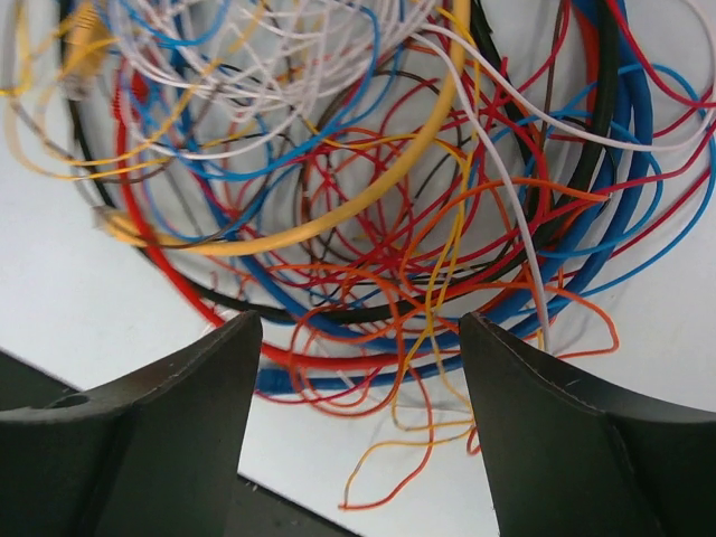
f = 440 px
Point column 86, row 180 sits 238mm from the camera.
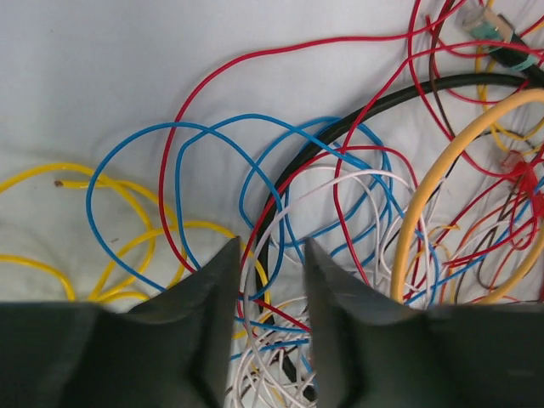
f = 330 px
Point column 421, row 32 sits 161mm from the camera.
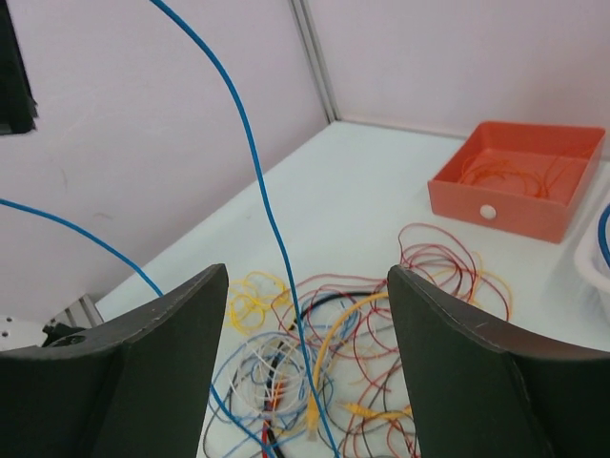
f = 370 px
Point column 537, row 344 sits 71mm from the camera.
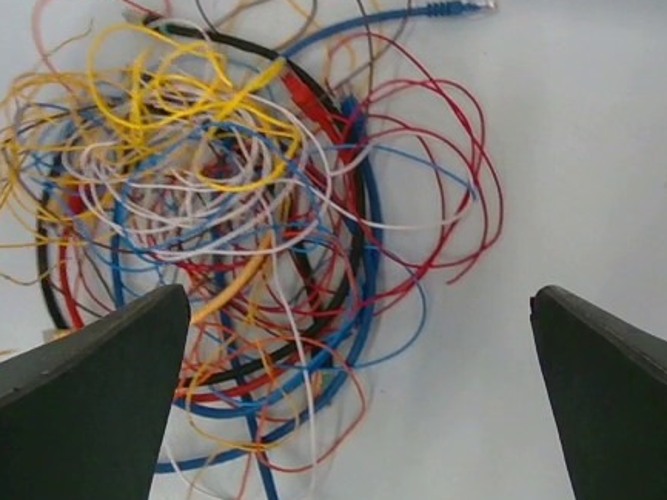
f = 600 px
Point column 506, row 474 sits 329mm from the camera.
